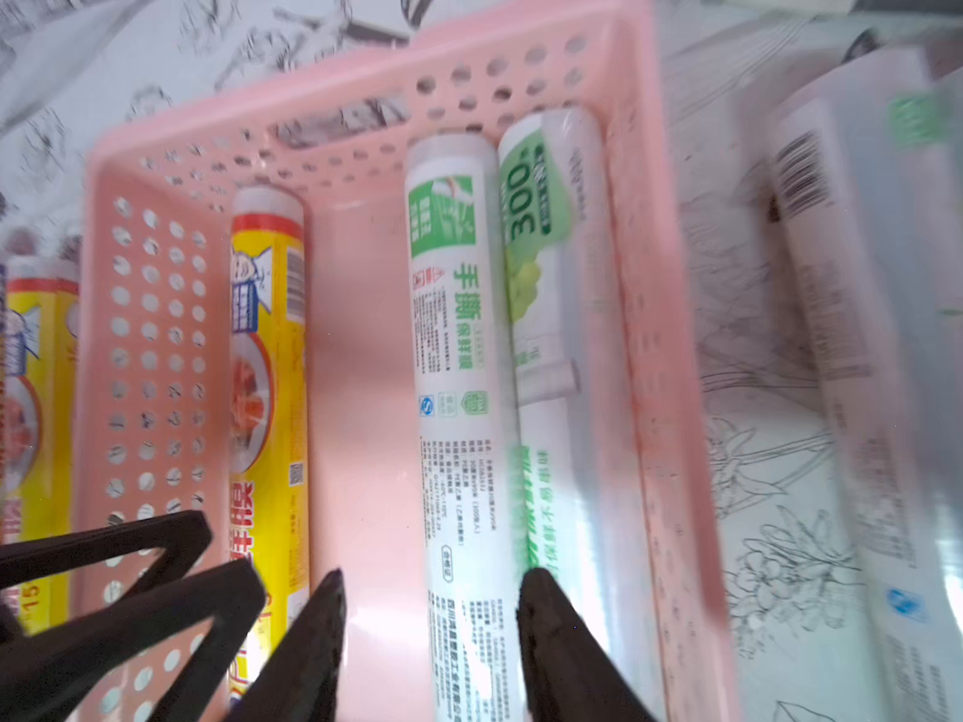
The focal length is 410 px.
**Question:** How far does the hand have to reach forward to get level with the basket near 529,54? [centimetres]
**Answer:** About 13.1 cm

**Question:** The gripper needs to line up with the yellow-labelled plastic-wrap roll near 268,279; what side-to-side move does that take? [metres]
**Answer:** 0.092 m to the left

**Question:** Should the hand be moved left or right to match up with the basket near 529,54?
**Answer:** Right

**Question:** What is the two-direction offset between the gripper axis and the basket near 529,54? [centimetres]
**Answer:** 3.5 cm to the right, 11.6 cm up

